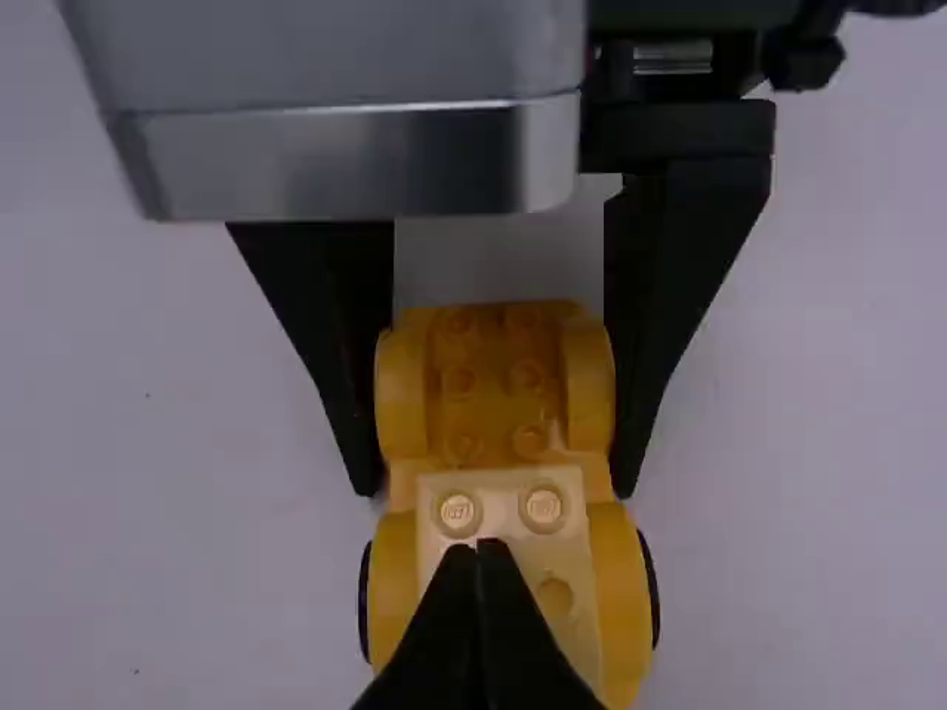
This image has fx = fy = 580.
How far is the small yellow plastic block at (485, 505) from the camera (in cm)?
12.7
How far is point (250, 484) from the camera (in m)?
0.157
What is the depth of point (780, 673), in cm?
13.1
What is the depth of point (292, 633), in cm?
14.0
